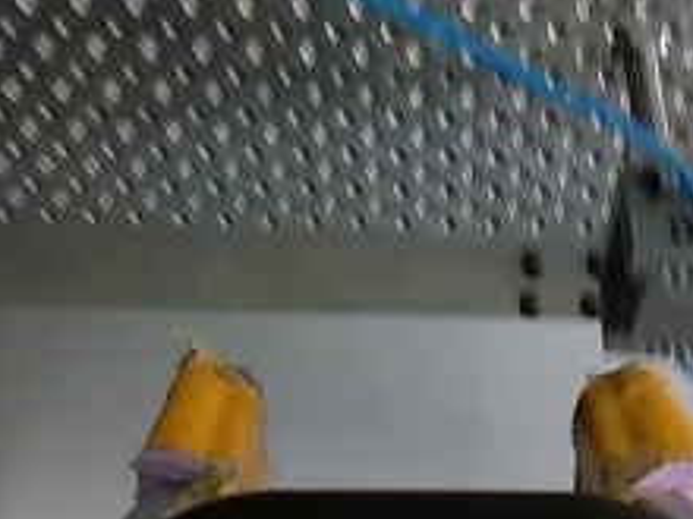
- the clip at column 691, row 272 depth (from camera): 22.9 cm
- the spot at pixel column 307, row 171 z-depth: 40.0 cm
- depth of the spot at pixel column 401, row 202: 40.8 cm
